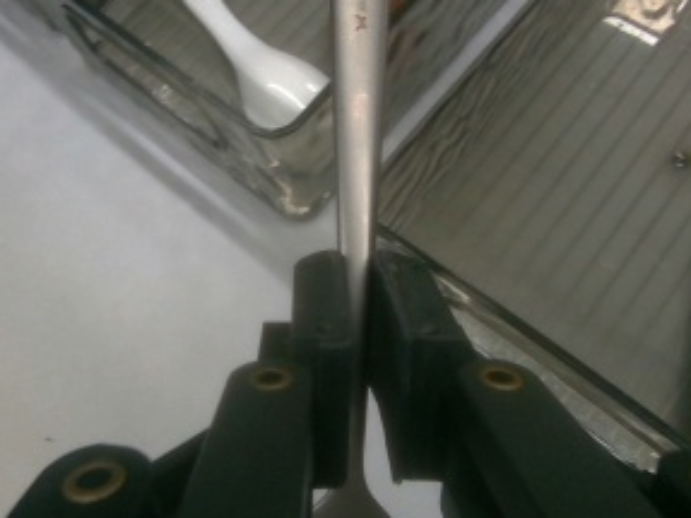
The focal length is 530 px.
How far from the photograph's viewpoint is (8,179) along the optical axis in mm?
239

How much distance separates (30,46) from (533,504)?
12.25 inches

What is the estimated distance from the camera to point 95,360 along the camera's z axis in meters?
0.21

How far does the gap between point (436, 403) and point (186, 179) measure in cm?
19.2

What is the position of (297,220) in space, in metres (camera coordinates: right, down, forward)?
(-0.022, -0.017, 0.230)

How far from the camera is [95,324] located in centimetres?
21.8

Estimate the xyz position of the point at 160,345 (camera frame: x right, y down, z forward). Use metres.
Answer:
(-0.078, 0.036, 0.215)

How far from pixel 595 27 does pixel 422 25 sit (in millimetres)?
116

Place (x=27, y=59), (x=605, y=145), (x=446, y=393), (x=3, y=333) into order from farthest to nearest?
(x=27, y=59) > (x=605, y=145) > (x=3, y=333) > (x=446, y=393)

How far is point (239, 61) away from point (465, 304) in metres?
0.16

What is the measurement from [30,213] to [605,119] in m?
0.27

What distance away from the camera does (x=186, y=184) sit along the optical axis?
0.778 feet

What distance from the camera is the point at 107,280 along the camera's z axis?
0.22 meters

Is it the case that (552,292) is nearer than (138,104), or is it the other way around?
(552,292)

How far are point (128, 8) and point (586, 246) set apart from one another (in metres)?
0.25

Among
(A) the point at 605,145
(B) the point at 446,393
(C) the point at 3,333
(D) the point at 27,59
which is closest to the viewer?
(B) the point at 446,393

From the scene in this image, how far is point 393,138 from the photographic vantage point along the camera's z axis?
0.786ft

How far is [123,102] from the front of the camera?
25.1 cm

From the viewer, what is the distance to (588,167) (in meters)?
0.23

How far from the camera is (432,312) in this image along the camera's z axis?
0.261 feet

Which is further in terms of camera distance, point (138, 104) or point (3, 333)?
point (138, 104)

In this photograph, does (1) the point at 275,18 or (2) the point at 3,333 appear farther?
(1) the point at 275,18

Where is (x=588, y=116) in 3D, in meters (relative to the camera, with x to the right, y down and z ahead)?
(0.109, -0.064, 0.243)
